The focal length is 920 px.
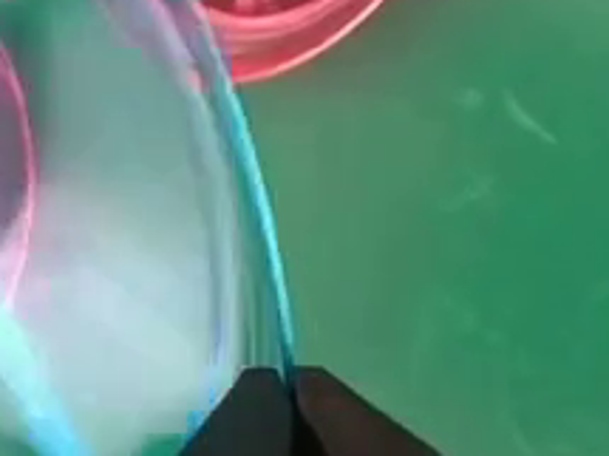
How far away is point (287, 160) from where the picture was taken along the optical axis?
26.3cm

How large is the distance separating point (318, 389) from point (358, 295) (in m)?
0.15

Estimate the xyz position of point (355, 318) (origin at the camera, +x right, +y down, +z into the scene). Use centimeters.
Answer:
(1.3, 2.4, 24.8)

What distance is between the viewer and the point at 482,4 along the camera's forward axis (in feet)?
0.74

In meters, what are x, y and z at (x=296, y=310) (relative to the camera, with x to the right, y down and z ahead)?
(-0.003, 0.023, 0.260)

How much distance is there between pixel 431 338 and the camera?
0.769 ft

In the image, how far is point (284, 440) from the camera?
8.4cm

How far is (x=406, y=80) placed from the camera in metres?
0.24

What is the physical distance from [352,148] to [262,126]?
0.03m

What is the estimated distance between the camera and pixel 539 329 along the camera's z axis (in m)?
0.22

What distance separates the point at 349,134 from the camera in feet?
0.82

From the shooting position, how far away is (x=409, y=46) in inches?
9.39

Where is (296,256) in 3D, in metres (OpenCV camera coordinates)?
(-0.003, 0.008, 0.261)

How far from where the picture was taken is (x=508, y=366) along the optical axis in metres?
0.22

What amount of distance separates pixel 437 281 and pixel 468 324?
0.01 m
